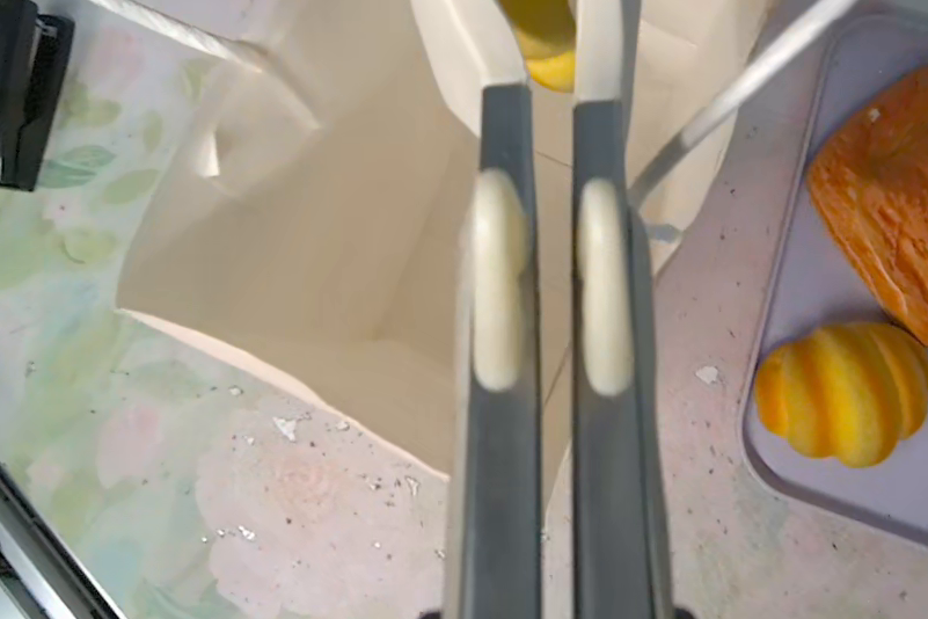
### Suppose I mirror this picture across its vertical axis. Would the black stapler then appear on the left or right?
right

### If I add a logo on one half, which half keeps it off the black stapler, right or left?
right

### Is the strip of image to the left of the brown triangle narrower than the strip to its right?
no

### If you cut the photo in half but wanted to keep the brown triangle, which half would you keep, left or right?
right

